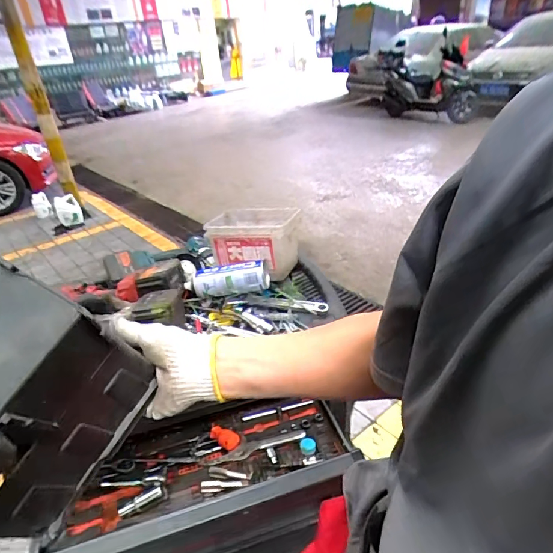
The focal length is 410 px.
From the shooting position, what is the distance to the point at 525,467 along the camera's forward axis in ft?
0.76

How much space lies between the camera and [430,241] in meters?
0.30

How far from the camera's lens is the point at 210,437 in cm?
82.4

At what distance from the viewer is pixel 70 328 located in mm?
323

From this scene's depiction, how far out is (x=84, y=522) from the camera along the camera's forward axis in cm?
70.5

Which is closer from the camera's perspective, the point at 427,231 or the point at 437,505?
the point at 427,231

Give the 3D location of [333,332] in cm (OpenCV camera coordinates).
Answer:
(6.6, 6.5, 47.6)

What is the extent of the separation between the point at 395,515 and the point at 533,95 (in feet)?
1.17

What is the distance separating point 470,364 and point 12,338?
336 millimetres

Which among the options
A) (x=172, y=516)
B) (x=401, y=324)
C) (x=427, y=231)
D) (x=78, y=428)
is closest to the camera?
(x=427, y=231)

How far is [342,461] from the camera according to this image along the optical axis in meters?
0.73

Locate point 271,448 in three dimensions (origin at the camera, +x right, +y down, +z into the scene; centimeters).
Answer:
(-0.9, 32.7, 78.9)

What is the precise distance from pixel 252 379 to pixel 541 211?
0.32 m

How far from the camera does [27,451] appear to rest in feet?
1.12

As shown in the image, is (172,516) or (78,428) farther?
(172,516)

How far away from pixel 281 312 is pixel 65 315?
0.58m

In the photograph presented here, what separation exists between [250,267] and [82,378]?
564 mm

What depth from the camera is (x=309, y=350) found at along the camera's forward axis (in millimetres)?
454

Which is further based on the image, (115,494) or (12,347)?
(115,494)

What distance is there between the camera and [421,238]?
0.30 meters

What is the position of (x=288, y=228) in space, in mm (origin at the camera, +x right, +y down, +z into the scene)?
(26, -108, 924)

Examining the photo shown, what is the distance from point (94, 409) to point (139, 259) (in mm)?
666

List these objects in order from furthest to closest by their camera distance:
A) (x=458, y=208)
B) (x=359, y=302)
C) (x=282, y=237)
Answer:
(x=359, y=302)
(x=282, y=237)
(x=458, y=208)
